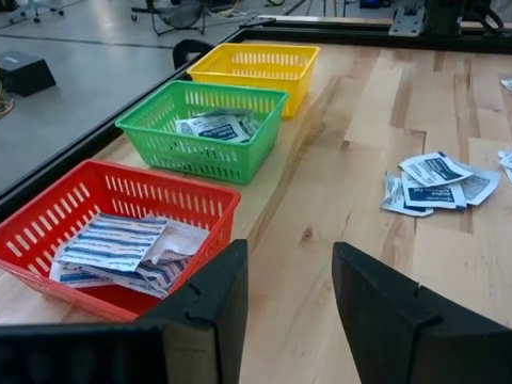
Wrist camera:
For the red basket at (111,188) to come in line with the fixed gripper, does it have to move right? Reply YES or NO.
YES
gripper close to the green basket at (214,159): should it move right or left to back off?
Right
